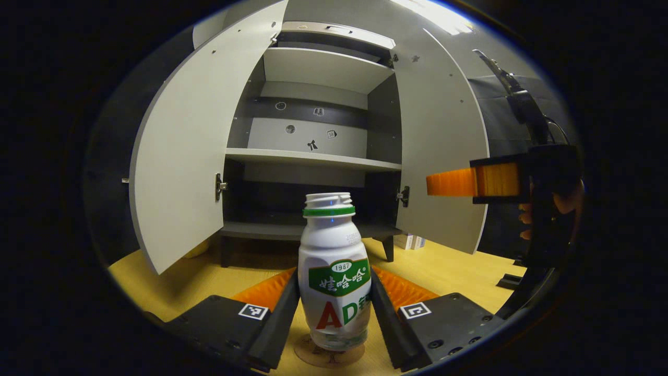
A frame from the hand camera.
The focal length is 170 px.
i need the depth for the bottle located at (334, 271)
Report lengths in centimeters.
9.5 cm.

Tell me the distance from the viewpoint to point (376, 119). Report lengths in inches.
24.9 in.

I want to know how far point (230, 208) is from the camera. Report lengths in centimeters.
41.2 cm.

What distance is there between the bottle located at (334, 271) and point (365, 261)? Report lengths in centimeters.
2.6 cm.

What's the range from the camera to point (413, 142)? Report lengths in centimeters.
40.6 cm.

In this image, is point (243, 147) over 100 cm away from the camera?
No.

